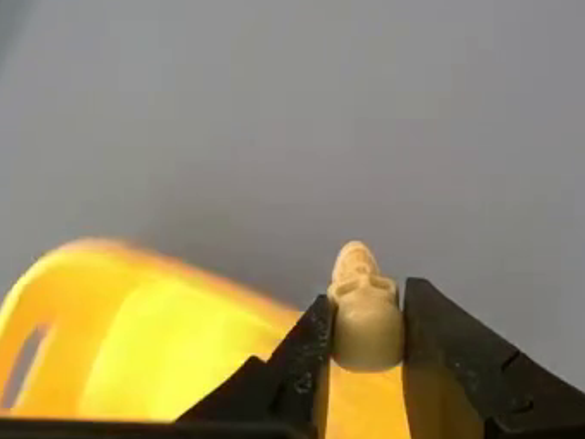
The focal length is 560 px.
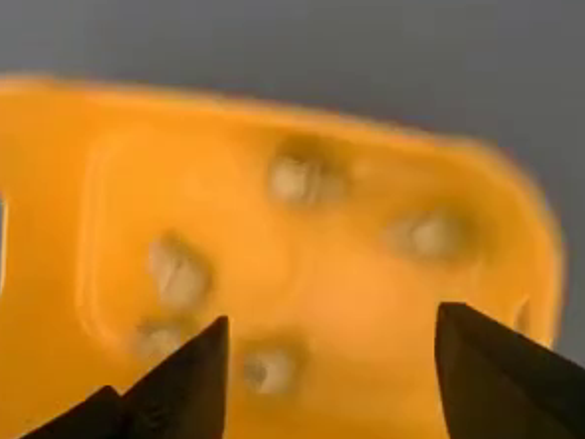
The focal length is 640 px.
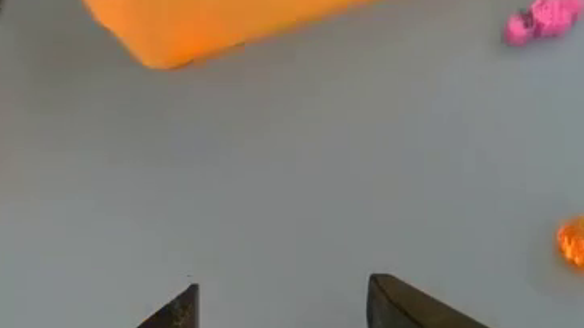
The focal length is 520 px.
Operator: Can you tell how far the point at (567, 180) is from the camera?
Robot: 24 cm
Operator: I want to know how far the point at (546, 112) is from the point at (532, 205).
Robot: 5 cm
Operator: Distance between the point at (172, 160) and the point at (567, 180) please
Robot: 18 cm
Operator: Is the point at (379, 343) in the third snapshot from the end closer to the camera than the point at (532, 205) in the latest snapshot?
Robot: Yep
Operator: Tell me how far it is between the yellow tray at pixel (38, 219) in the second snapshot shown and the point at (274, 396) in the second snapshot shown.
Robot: 10 cm
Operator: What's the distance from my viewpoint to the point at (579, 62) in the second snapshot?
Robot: 18 cm
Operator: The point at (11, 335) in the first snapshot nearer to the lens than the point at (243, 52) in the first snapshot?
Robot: Yep
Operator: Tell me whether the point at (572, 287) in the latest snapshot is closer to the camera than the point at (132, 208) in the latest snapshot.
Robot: Yep
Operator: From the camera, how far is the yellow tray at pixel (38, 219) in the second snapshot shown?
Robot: 20 cm
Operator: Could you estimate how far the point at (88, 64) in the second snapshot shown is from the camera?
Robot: 22 cm
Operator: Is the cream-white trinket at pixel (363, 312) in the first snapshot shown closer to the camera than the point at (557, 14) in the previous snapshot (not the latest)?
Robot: Yep
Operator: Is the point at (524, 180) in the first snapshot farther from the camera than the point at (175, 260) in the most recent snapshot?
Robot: Nope
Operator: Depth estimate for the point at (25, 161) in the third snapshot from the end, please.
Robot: 24 cm
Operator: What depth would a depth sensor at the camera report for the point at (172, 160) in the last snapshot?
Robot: 26 cm
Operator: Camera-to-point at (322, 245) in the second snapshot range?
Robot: 21 cm
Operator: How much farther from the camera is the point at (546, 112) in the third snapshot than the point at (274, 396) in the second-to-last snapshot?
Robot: 4 cm
